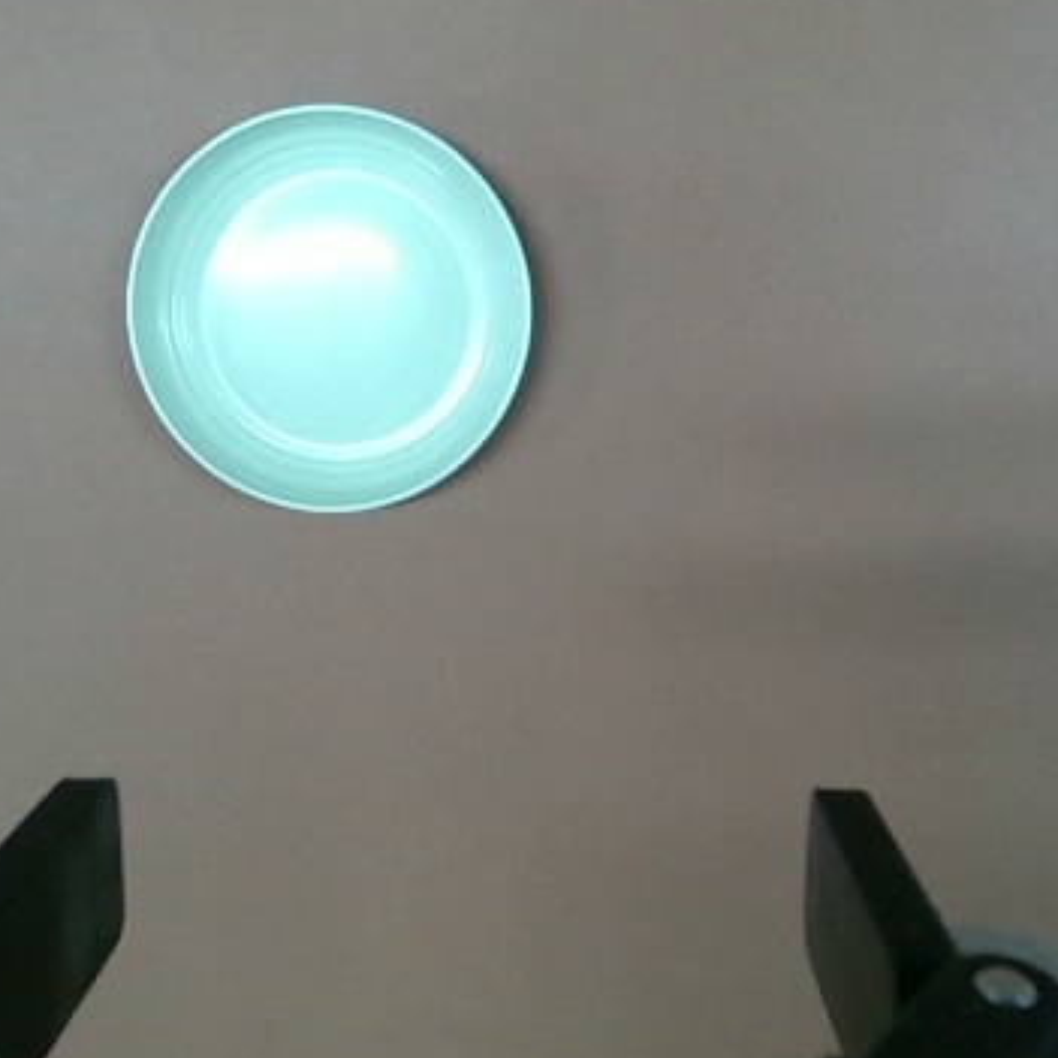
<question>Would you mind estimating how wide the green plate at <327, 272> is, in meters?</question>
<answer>It measures about 0.199 m.</answer>
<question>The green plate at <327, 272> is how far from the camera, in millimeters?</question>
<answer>The green plate at <327, 272> sits about 592 mm away.</answer>
